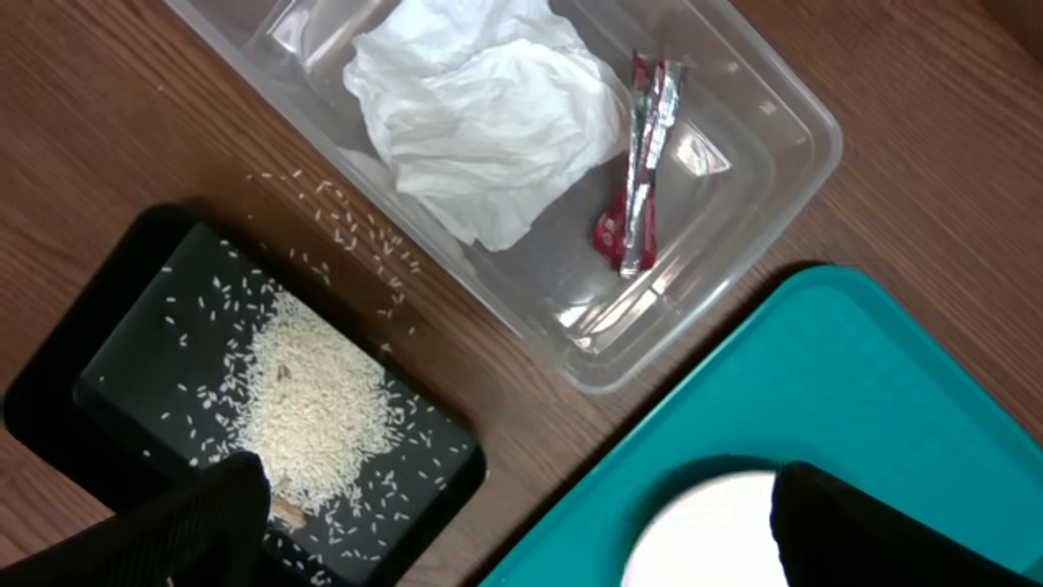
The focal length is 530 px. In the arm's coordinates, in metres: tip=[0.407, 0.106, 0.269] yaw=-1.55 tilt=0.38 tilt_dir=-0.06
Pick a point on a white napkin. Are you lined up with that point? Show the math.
White napkin: pixel (494, 103)
Going straight down, the gripper lands at: (511, 338)
Offset right in the picture ≈ -0.011 m
Offset up in the picture ≈ 0.132 m
Picture right, in the arm's axes = (cos(yaw), sin(yaw)) = (cos(-1.55), sin(-1.55)) = (0.021, -1.000)
Picture up, in the arm's axes = (-sin(yaw), cos(yaw)) = (1.000, 0.021)
Move = offset right * picture right + offset up * picture up = -0.011 * (0.021, -1.000) + 0.132 * (1.000, 0.021) = (0.132, 0.014) m
Goal = tip + move = (0.407, 0.106) + (0.132, 0.014) = (0.539, 0.120) m
Length of the move = sqrt(0.132^2 + 0.014^2) = 0.133 m
Lined up (within 0.02 m)? 0.133 >= 0.02, so no
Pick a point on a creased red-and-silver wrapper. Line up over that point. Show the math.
Creased red-and-silver wrapper: pixel (624, 230)
Going straight down, the gripper lands at: (511, 338)
Offset right in the picture ≈ 0.069 m
Offset up in the picture ≈ 0.058 m
Picture right, in the arm's axes = (cos(yaw), sin(yaw)) = (cos(-1.55), sin(-1.55)) = (0.021, -1.000)
Picture up, in the arm's axes = (-sin(yaw), cos(yaw)) = (1.000, 0.021)
Move = offset right * picture right + offset up * picture up = 0.069 * (0.021, -1.000) + 0.058 * (1.000, 0.021) = (0.059, -0.068) m
Goal = tip + move = (0.407, 0.106) + (0.059, -0.068) = (0.466, 0.038) m
Length of the move = sqrt(0.059^2 + (-0.068)^2) = 0.090 m
Lined up to begin with (within 0.02 m)? 0.090 >= 0.02, so no
